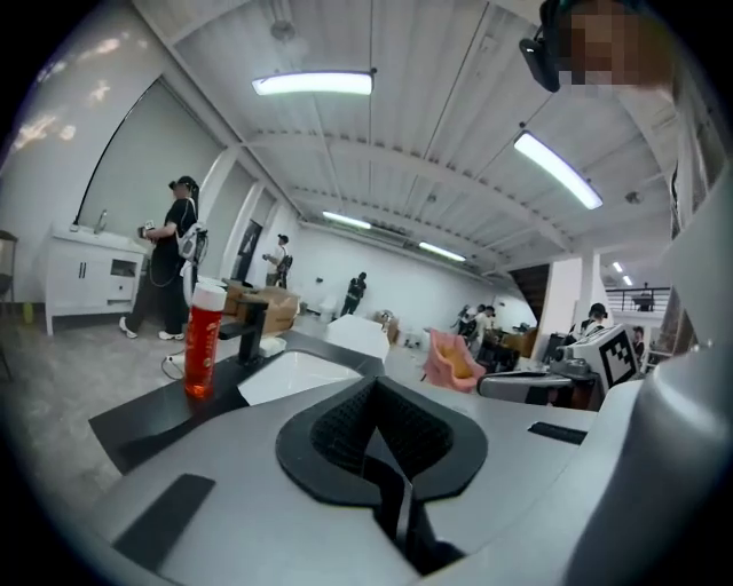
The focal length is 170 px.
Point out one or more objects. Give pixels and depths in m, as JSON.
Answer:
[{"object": "black tap", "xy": [251, 331], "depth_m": 0.377}]

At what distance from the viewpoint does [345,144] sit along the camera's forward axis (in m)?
1.92

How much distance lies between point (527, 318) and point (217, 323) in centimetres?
642.9

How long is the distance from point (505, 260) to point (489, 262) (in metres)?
0.44

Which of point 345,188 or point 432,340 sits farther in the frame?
point 345,188

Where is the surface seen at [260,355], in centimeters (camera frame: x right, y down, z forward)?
(-34.1, 19.3, 45.6)

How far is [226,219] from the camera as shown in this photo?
2.43 m

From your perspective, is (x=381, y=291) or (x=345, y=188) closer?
(x=345, y=188)

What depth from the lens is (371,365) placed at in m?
0.71

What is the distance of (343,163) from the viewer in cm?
240.1

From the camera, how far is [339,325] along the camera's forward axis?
7.259 feet

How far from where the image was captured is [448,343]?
224.4cm

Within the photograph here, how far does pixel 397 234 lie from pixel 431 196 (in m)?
1.69

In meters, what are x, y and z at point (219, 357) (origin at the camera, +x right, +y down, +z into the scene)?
(-1.500, 0.644, 1.310)

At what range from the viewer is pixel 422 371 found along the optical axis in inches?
112.52

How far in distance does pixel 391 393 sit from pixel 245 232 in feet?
13.62

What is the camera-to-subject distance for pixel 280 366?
1.624 ft

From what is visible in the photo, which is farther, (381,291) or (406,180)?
(381,291)
